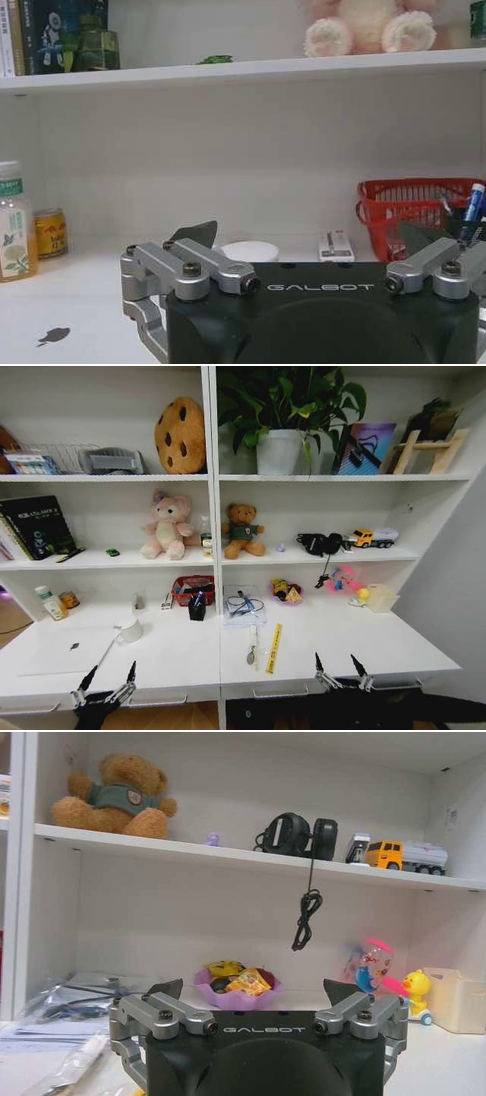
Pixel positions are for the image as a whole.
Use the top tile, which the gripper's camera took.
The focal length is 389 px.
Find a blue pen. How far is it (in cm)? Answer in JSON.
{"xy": [472, 199], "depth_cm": 58.4}
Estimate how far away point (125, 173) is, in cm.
87.0
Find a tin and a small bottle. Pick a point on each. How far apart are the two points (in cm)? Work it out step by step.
Tin: pixel (48, 232), depth: about 74.2 cm
Small bottle: pixel (12, 222), depth: about 65.7 cm
Offset in the image plane: about 3.8 cm
Depth offset = 74.2 - 65.7 = 8.5 cm
Straight-line distance = sqrt(offset in the image plane^2 + depth offset^2) = sqrt(3.8^2 + 8.5^2) = 9.3 cm
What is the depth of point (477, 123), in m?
0.778
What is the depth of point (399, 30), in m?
0.565
